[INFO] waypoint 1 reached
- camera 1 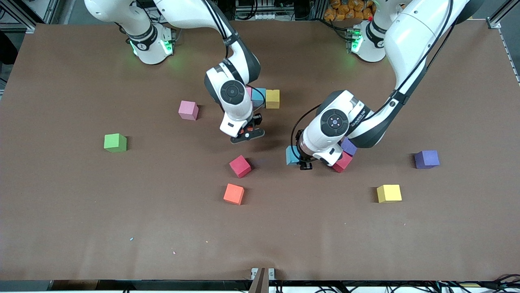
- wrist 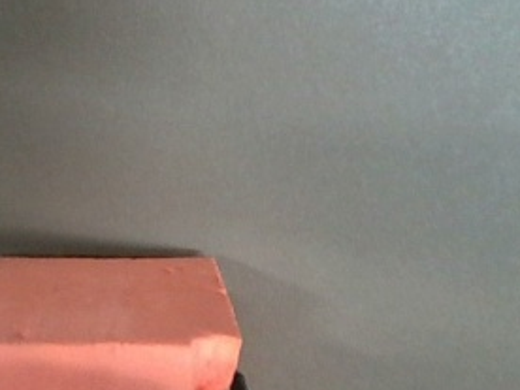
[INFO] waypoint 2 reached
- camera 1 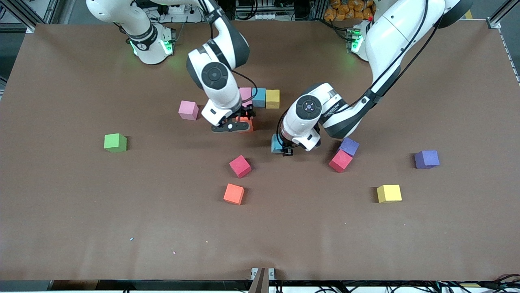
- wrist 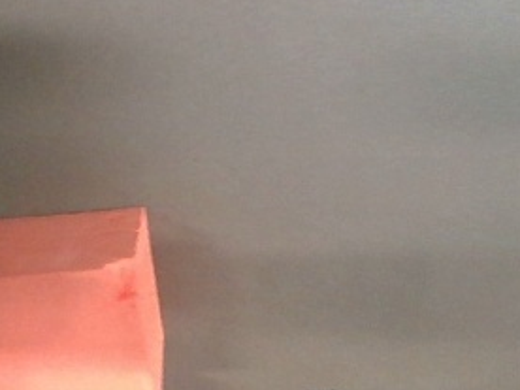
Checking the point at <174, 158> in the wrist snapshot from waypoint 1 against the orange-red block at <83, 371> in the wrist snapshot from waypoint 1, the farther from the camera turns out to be the point at <174, 158> in the wrist snapshot from waypoint 1.
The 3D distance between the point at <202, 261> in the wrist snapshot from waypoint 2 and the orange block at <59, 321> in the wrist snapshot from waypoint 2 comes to 77 millimeters.
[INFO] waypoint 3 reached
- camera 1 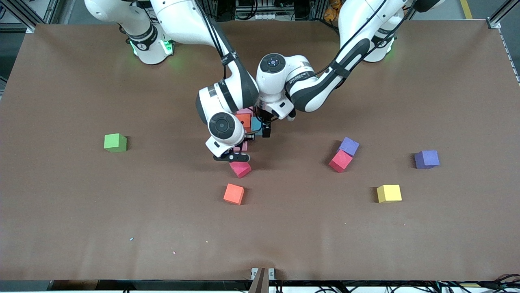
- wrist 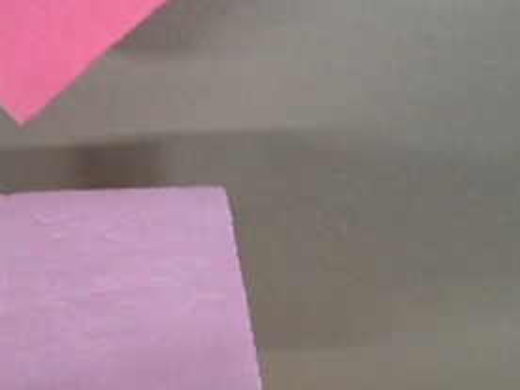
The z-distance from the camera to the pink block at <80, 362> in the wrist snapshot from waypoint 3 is 122 millimeters.
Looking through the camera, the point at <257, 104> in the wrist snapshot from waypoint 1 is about 188 millimeters away.
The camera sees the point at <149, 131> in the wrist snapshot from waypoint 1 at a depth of 188 millimeters.
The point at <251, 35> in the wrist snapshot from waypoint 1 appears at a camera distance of 183 millimeters.
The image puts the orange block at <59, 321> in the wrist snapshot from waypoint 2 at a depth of 234 millimeters.
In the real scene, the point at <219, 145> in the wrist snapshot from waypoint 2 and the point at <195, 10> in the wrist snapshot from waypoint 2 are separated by 53 millimeters, point to point.
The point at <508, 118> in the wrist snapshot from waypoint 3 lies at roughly 222 millimeters from the camera.
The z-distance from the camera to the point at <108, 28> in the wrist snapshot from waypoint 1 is 179 millimeters.
